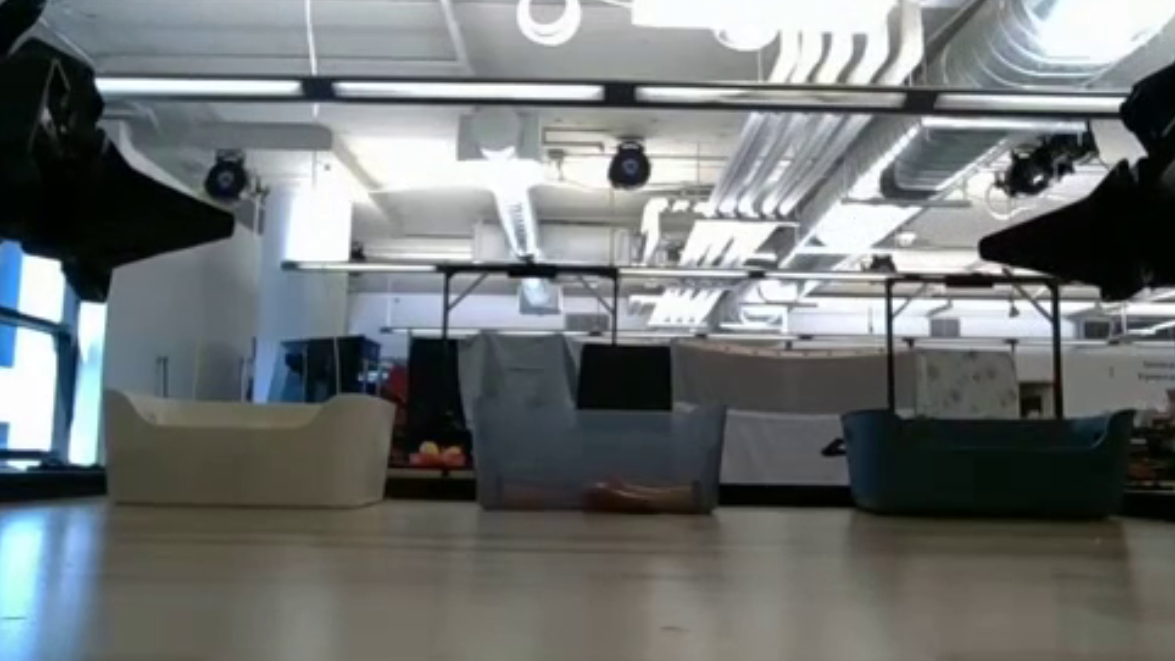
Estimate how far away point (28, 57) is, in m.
0.360
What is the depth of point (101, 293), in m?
0.495
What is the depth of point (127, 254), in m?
0.451
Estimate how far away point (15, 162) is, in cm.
35.0
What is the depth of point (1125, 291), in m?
0.486
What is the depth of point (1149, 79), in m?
0.422
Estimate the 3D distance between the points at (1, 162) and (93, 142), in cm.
7.3
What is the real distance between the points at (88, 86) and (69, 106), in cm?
1.8
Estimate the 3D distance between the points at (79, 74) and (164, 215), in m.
0.092
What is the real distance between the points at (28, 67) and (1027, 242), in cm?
51.3
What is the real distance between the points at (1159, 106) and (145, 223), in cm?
54.6
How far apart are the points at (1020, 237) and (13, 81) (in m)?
0.514
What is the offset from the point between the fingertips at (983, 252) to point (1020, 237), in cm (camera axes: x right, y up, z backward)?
1.3, 0.6, 1.5
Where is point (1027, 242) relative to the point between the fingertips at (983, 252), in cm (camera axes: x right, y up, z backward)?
1.6, 0.3, 1.7
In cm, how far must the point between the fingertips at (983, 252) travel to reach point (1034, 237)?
2.8
